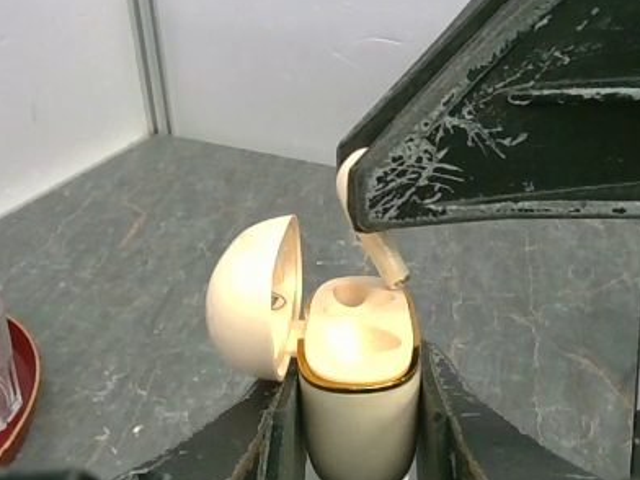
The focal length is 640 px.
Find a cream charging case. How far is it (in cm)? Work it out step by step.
Position in the image: (353, 343)
Endpoints: (241, 233), (414, 448)
Span in pixels = sqrt((414 - 241)**2 + (448 - 233)**2) = 276 px
Real span ~ 5.1 cm
Depth = focal length * real span / span in pixels = 640 * 5.1 / 276 = 11.8 cm
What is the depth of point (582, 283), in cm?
66.2
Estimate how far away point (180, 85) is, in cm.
95.8
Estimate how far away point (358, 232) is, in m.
0.13
